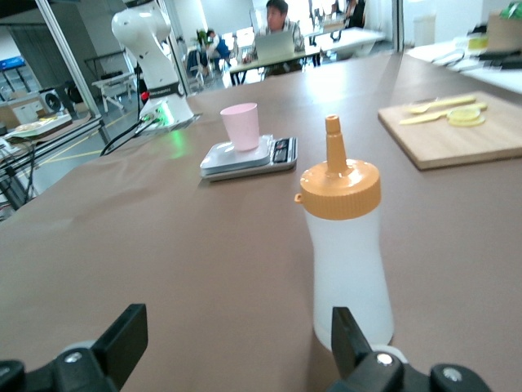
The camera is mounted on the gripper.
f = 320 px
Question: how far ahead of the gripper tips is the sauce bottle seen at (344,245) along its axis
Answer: Approximately 0.050 metres

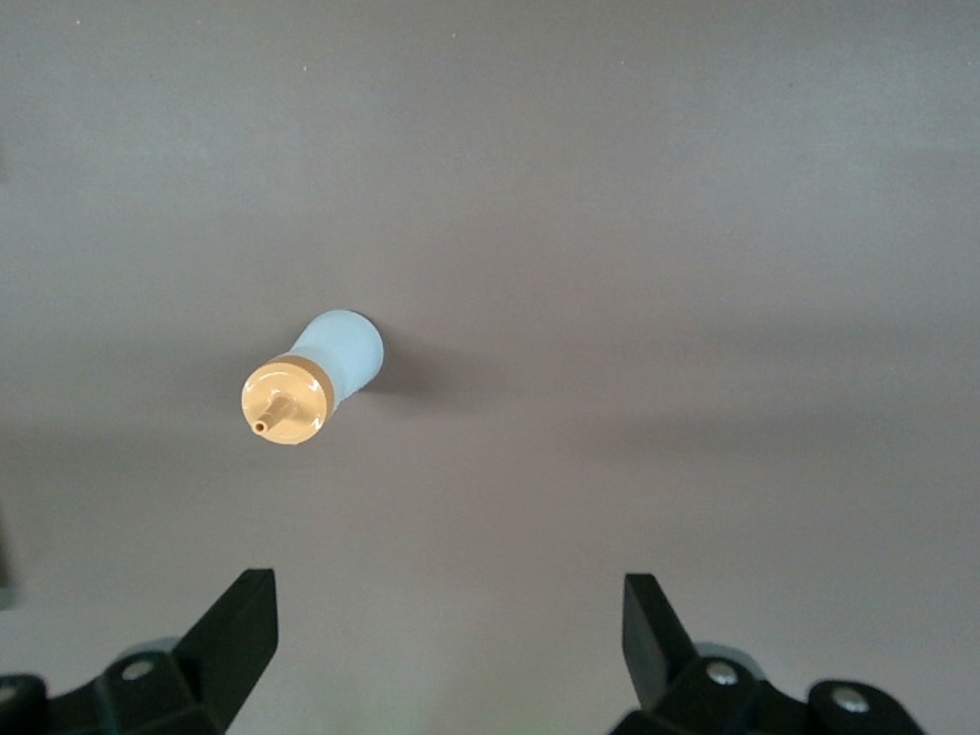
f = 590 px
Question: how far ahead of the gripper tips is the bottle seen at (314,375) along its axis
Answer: Approximately 0.208 metres

